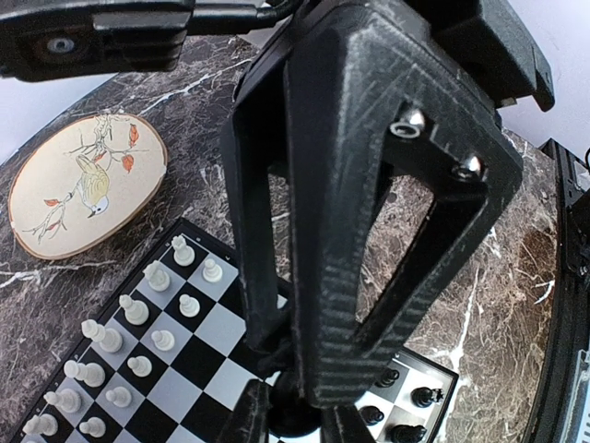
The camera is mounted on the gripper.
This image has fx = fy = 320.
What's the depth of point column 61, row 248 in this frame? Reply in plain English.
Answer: Point column 61, row 248 sits about 24.8cm away.
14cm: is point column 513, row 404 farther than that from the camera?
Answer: yes
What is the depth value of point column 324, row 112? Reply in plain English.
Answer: 5.0cm from the camera.
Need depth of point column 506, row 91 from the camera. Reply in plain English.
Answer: Looks like 6.5cm.
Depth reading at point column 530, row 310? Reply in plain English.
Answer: Maybe 26.5cm.
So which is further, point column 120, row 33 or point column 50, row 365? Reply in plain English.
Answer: I think point column 50, row 365.
